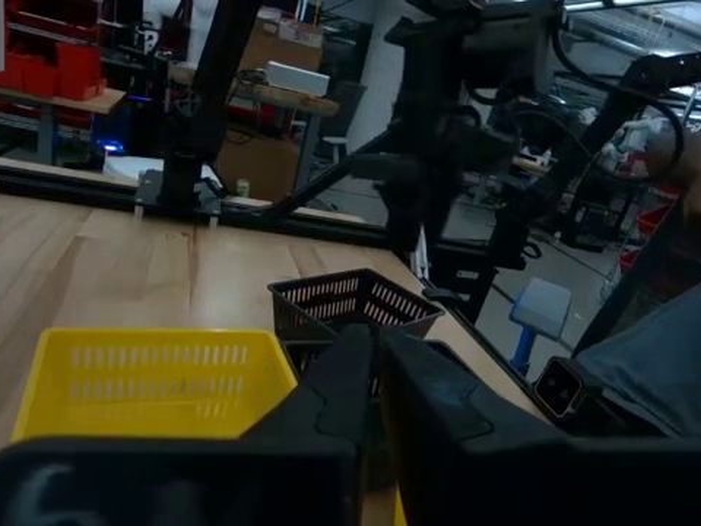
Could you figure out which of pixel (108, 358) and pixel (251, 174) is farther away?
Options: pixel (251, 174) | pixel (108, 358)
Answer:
pixel (251, 174)
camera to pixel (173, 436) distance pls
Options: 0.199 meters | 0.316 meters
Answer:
0.316 meters
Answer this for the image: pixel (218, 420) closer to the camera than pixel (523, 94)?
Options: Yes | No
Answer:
Yes
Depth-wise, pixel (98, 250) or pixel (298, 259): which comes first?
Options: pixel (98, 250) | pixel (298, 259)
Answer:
pixel (98, 250)
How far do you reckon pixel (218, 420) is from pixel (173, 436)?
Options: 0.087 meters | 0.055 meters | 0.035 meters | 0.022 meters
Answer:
0.035 meters
